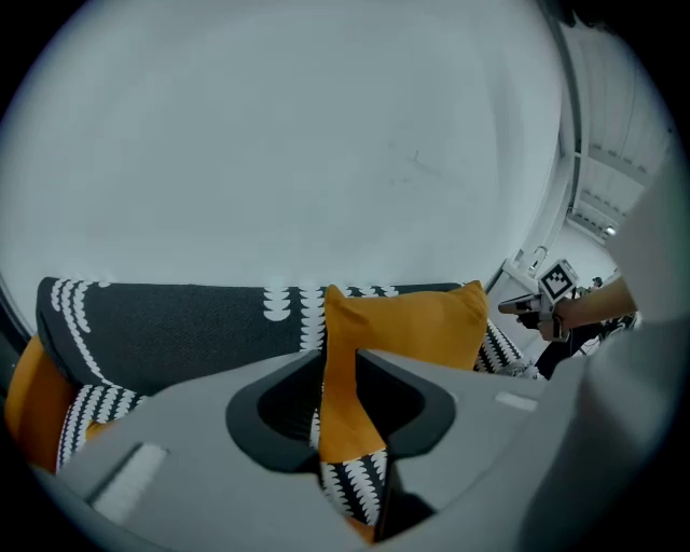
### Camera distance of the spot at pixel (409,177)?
261 mm

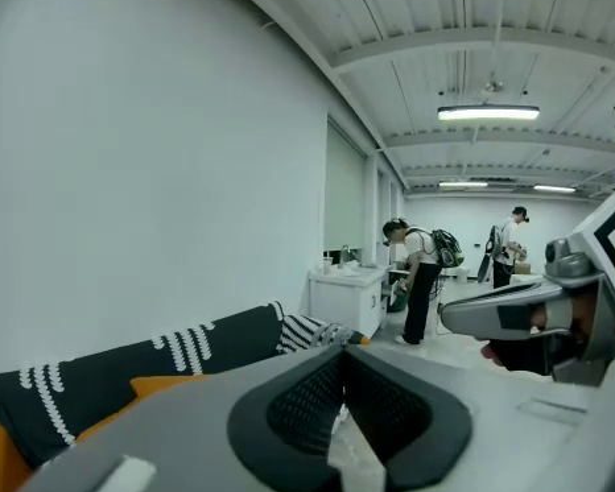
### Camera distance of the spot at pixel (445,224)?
3941 mm

